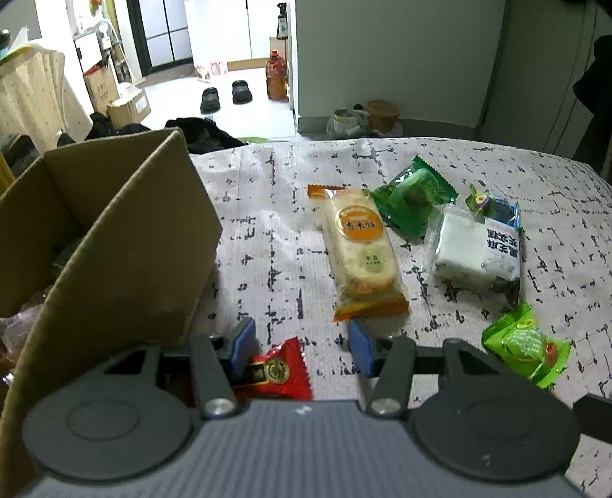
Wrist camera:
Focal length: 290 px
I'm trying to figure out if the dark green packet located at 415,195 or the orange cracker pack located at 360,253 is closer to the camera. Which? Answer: The orange cracker pack.
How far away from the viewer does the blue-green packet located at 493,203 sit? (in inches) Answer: 7.3in.
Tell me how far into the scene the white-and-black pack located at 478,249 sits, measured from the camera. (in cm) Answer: 16.0cm.
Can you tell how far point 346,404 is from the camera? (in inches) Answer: 2.4in.
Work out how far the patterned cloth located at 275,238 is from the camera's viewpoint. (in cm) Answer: 20.9cm.
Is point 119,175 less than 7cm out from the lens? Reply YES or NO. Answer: NO.
